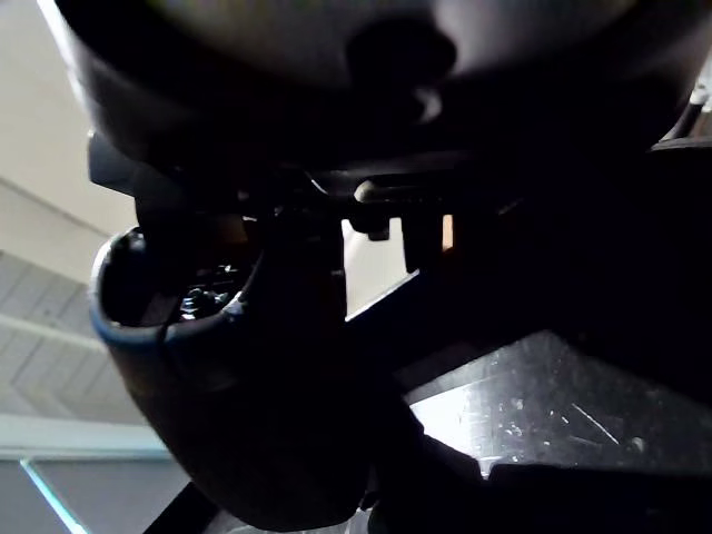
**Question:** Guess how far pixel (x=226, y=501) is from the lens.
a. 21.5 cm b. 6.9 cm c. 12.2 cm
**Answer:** b

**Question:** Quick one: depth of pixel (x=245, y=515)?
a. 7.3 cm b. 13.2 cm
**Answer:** a

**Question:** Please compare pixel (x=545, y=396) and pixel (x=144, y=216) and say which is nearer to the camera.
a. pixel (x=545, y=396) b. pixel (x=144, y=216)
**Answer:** b

